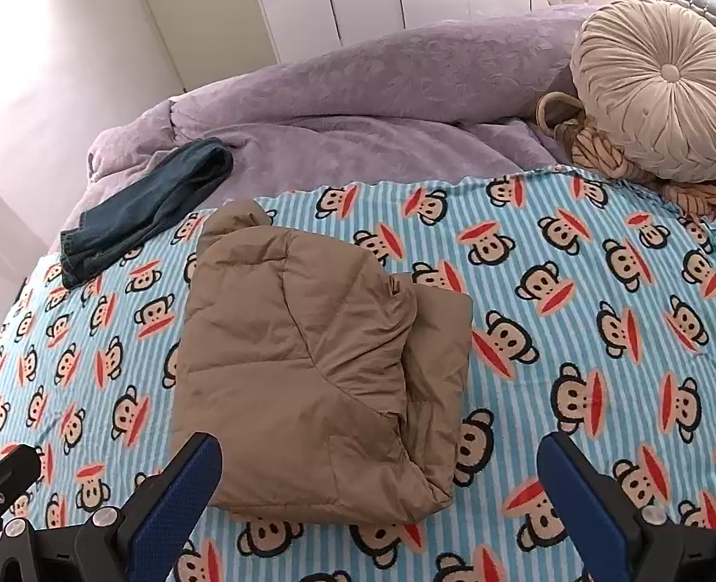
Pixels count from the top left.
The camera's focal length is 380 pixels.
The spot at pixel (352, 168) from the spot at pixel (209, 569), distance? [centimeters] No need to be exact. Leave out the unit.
64

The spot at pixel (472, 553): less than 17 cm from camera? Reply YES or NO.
NO

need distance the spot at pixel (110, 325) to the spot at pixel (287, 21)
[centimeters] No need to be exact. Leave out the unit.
193

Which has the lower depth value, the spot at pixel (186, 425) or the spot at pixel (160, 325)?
spot at pixel (186, 425)

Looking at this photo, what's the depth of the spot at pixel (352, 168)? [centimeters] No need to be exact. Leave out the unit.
66

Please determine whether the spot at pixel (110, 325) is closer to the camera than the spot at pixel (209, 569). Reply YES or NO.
NO

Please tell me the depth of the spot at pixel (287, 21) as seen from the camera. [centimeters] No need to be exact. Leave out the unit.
167

